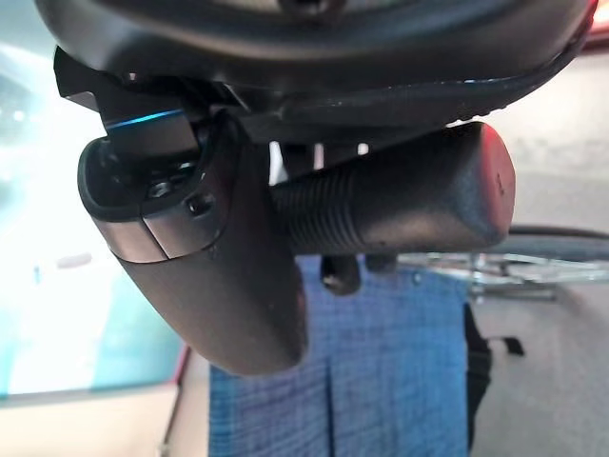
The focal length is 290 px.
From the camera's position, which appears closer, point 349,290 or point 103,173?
point 103,173

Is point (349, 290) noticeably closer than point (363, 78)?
No

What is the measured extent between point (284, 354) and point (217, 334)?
0.069 feet

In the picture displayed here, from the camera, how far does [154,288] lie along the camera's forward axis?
6.3 cm

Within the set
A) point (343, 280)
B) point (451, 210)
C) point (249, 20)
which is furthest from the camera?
point (343, 280)

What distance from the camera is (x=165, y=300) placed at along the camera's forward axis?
6.6 centimetres

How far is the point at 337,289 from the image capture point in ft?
0.378

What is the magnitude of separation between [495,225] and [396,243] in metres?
0.021

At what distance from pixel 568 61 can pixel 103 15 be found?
0.082 meters

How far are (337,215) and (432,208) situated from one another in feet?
0.072

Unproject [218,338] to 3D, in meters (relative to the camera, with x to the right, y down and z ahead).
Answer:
(-0.022, 0.026, 0.074)

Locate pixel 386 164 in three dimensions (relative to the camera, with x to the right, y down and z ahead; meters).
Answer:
(0.020, -0.018, 0.069)

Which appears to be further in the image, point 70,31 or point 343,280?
point 343,280

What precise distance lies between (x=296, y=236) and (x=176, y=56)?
0.047 metres

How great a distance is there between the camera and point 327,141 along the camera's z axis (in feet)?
0.244

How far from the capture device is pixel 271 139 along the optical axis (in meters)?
0.072

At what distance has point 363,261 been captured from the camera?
0.144 metres

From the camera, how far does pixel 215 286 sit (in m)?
0.064

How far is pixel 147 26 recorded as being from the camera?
0.039 meters

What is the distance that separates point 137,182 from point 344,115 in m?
0.042

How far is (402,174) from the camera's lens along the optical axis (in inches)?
2.61

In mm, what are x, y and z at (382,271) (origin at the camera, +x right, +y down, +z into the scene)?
(38, 16, 139)

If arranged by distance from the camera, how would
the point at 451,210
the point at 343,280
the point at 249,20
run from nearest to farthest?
the point at 249,20 < the point at 451,210 < the point at 343,280
